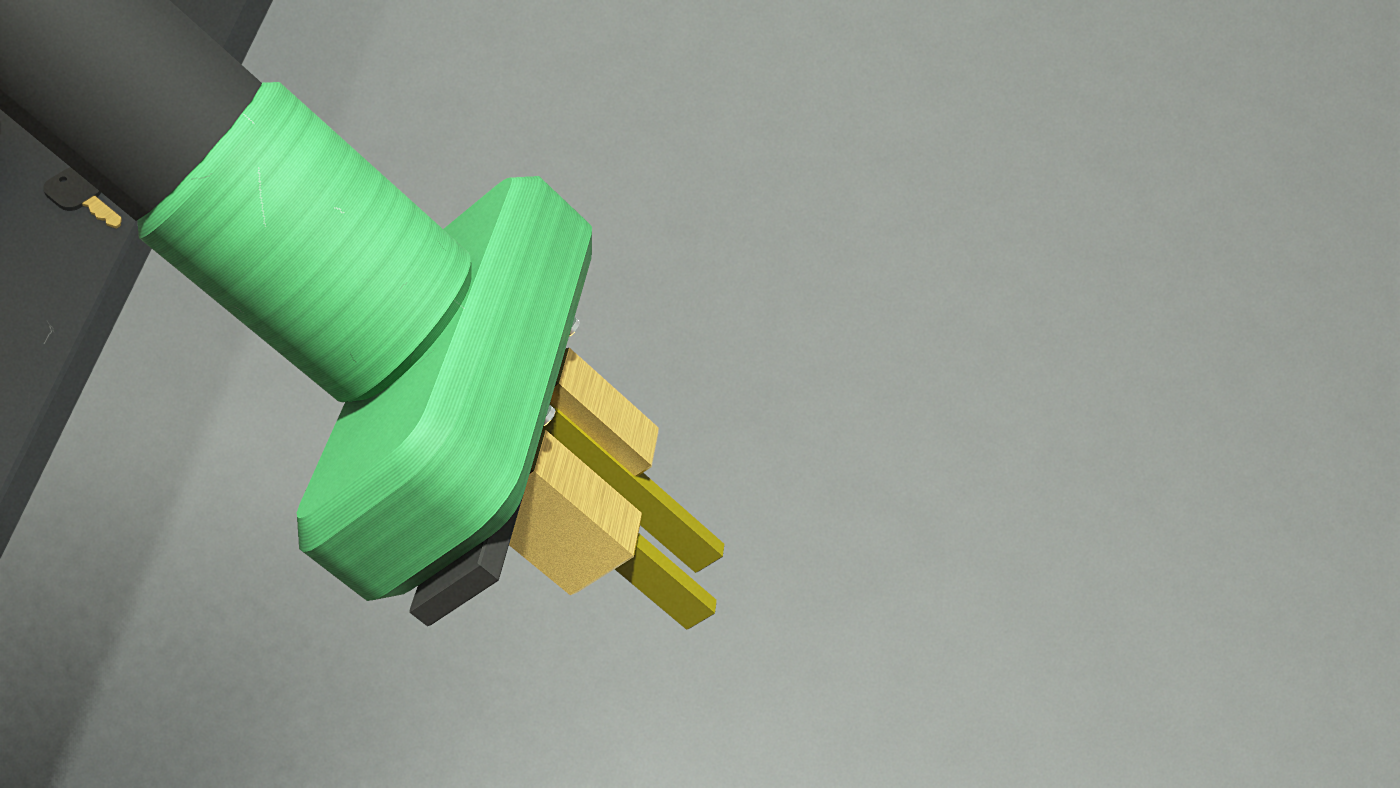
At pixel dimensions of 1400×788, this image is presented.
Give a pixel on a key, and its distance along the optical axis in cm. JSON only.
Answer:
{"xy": [79, 196], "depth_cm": 87.1}

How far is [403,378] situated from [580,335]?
5.312 feet

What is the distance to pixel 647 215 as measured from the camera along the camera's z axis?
210.4 centimetres

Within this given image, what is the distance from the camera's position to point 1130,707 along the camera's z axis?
1.770 metres

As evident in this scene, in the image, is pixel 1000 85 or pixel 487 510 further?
pixel 1000 85

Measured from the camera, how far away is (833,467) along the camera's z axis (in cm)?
190.9

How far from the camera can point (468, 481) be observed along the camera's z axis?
0.335 m

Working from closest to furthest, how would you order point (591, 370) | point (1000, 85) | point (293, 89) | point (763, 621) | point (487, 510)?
point (487, 510), point (591, 370), point (763, 621), point (293, 89), point (1000, 85)

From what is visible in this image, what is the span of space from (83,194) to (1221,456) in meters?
1.455

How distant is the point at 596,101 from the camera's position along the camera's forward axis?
2.212 m

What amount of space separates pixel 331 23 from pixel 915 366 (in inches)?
35.63

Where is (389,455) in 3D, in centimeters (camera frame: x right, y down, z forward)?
(-6.2, 1.2, 33.5)

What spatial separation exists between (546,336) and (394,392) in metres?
0.036

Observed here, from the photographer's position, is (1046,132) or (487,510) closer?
(487,510)

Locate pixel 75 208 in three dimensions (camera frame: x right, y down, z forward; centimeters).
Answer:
(-32.0, -9.5, 86.8)

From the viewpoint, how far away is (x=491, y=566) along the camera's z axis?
0.344 metres

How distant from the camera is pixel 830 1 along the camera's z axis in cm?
238.2

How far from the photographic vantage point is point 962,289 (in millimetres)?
2089
